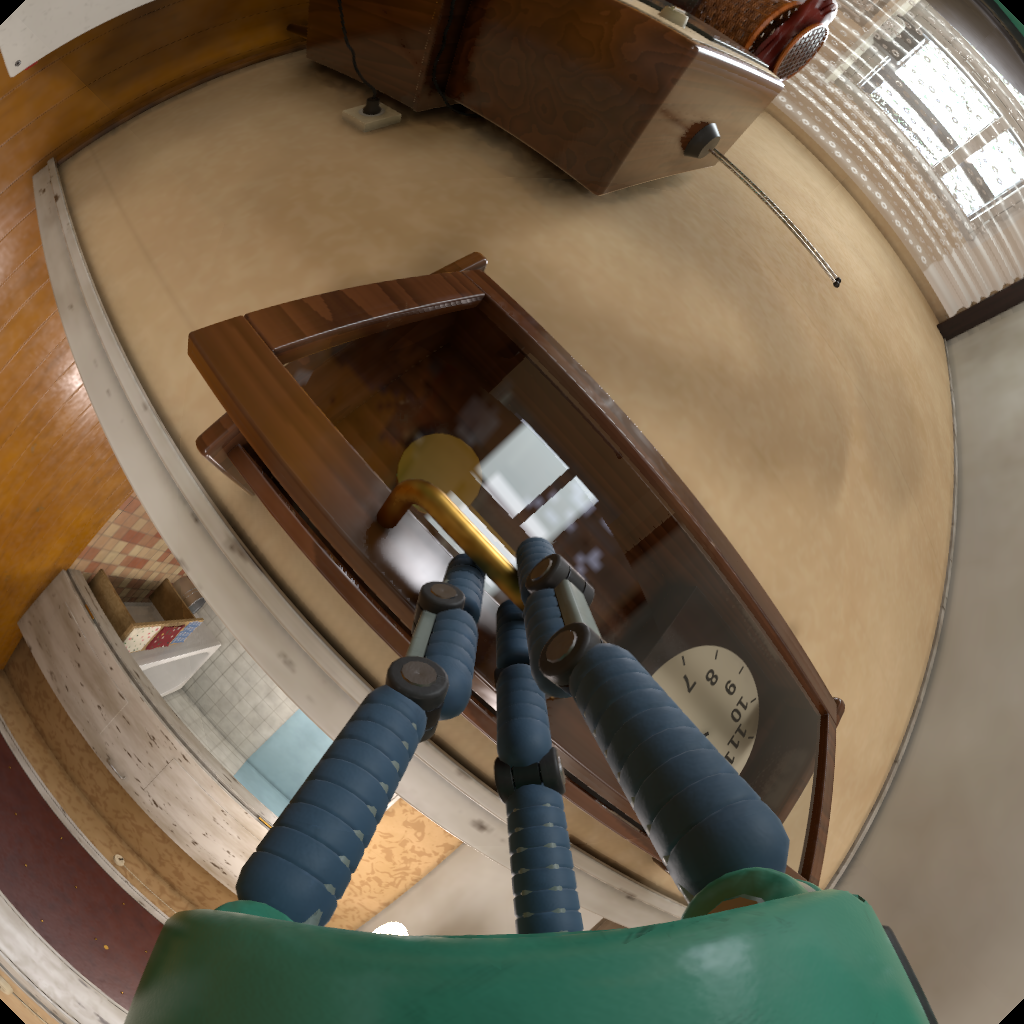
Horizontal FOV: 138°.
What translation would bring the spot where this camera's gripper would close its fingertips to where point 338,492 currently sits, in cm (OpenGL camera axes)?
(-7.2, 4.0, -0.8)

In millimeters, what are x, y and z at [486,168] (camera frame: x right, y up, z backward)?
(-45, 603, -577)

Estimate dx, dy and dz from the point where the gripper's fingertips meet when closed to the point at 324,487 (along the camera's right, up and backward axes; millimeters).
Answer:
(-77, 42, -5)

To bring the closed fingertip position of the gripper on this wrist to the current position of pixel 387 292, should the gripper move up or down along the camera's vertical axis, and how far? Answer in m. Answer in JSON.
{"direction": "up", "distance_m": 0.183}

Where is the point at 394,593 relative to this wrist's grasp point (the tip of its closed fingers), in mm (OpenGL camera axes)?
(-45, -2, -3)

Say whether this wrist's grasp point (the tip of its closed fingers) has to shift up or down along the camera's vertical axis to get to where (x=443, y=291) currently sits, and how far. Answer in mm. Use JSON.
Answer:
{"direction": "up", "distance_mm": 204}

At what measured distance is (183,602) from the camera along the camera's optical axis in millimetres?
2549

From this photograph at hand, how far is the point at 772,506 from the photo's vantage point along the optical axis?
1.954 feet

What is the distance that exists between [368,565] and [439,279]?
0.251 meters

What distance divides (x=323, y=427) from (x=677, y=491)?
291 millimetres

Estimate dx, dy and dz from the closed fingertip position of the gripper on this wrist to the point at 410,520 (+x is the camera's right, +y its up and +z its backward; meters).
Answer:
(-0.043, 0.028, -0.023)

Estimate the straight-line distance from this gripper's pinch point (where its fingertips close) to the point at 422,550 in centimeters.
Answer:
4.4

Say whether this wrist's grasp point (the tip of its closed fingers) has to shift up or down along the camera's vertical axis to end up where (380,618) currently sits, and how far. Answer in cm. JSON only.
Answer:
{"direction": "down", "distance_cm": 4.6}

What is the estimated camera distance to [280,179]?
1.516ft

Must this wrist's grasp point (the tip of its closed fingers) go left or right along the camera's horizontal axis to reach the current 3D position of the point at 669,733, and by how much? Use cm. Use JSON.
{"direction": "right", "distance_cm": 2.6}

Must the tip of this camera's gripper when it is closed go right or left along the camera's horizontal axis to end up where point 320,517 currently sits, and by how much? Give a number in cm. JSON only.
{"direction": "left", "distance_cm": 7.8}

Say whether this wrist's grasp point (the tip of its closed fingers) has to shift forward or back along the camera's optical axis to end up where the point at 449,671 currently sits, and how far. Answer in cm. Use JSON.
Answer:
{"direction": "back", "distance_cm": 6.5}

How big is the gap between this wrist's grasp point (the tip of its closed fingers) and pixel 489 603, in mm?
29

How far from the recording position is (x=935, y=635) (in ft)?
2.508

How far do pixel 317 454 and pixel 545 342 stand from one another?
242mm
